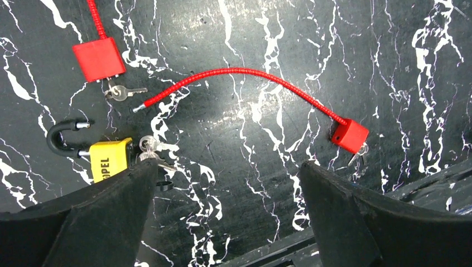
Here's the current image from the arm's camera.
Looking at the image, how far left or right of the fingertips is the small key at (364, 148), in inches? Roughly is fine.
7 in right to line up with the small key at (364, 148).
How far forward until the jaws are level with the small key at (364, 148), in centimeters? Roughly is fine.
It's 11 cm.
